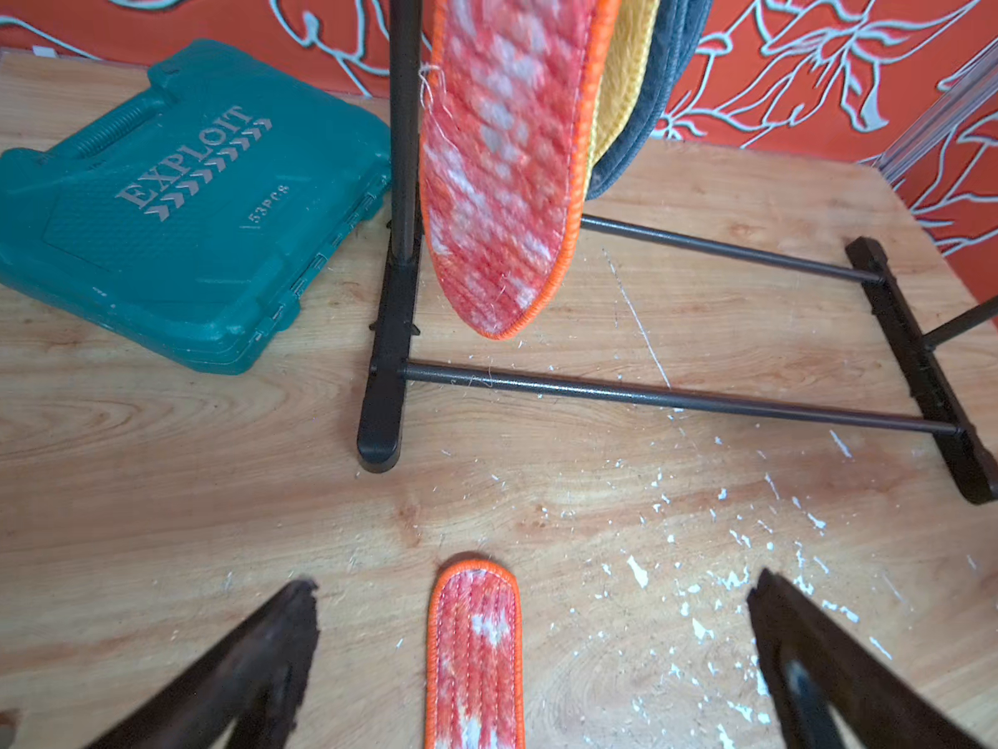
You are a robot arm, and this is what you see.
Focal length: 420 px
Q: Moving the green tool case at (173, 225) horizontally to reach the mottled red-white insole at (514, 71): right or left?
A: Right
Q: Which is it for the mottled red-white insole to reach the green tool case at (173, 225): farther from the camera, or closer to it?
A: Farther
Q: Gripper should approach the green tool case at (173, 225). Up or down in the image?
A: Up
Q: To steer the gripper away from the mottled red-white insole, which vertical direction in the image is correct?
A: Down
